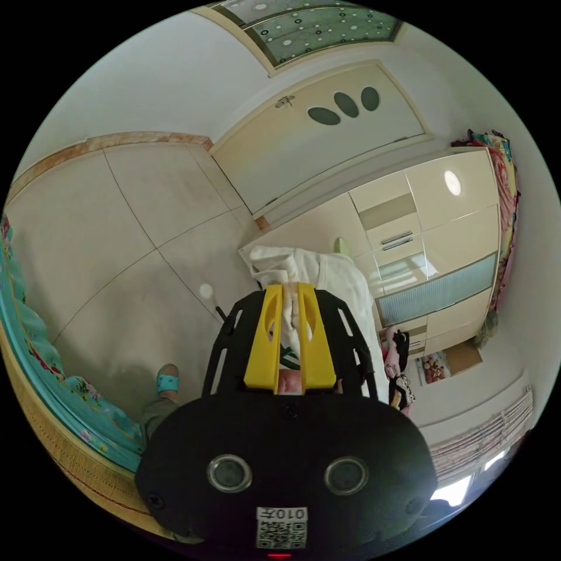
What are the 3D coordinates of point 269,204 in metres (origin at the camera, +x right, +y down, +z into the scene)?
(-0.146, -0.944, 1.766)

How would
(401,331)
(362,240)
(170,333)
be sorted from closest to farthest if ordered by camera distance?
1. (170,333)
2. (362,240)
3. (401,331)

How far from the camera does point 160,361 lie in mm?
670

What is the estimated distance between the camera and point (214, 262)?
121.2 cm

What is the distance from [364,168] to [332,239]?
94.9 centimetres

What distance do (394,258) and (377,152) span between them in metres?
1.102

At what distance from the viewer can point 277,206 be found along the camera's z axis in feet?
5.769

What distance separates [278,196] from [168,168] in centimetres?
116.9

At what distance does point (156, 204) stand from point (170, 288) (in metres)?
0.622

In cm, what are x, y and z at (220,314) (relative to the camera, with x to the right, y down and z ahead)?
(-42.9, 19.5, 108.8)

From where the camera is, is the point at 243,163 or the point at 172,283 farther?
the point at 243,163

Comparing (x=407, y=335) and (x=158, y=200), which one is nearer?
(x=158, y=200)

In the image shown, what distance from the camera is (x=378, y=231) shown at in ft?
3.585

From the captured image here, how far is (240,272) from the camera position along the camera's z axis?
56.41 inches

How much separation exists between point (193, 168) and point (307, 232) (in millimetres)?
1305

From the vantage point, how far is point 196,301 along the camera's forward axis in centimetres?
99.1

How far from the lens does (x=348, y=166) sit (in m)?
1.331

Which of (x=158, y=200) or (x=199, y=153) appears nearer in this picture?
(x=158, y=200)

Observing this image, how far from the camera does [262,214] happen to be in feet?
6.078

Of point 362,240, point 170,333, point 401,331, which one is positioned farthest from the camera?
point 401,331

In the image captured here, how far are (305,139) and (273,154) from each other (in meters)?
0.374

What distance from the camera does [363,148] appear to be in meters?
1.173

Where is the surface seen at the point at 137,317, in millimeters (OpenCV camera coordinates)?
(-734, 160, 633)
